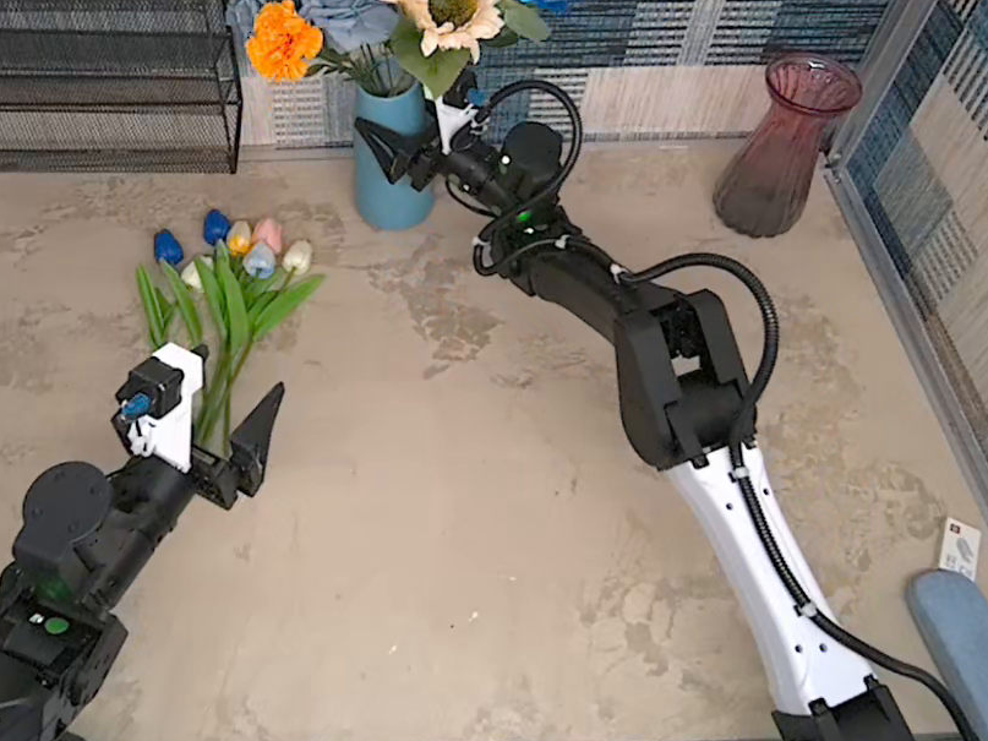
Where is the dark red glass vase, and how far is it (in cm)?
(767, 189), 106.1 cm
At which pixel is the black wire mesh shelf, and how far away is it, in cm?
(69, 32), 113.0 cm
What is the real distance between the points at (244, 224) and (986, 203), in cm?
82.7
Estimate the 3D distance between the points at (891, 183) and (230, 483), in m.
0.942
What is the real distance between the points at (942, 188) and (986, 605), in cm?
47.4
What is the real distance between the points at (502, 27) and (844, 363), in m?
0.582
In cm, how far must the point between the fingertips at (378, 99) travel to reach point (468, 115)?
13.5
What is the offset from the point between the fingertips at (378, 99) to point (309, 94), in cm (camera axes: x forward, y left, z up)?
17.2, 8.8, 3.3
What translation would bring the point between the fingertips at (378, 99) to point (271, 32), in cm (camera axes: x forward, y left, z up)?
-16.6, 10.5, 3.8
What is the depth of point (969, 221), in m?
1.037
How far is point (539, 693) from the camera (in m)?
0.816
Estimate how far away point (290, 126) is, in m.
1.245
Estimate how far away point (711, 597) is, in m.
0.870
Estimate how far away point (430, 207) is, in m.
1.171
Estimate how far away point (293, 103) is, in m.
1.224
